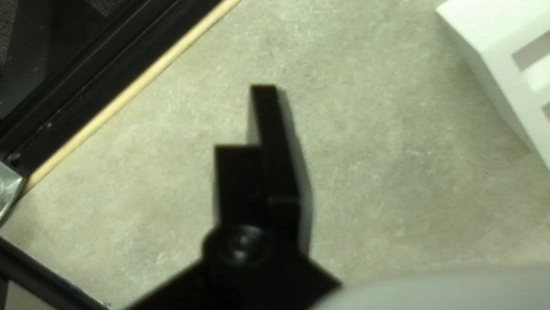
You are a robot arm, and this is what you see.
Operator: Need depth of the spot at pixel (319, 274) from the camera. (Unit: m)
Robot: Looks like 0.106 meters.
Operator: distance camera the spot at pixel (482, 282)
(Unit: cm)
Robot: Looks like 8.6 centimeters.
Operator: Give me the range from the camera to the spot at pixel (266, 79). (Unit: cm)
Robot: Depth: 29.5 centimeters.
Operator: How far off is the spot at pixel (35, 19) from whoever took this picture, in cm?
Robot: That's 79.8 centimeters.
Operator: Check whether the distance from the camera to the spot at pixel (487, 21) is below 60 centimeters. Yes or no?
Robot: yes
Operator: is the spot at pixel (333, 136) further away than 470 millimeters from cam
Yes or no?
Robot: no
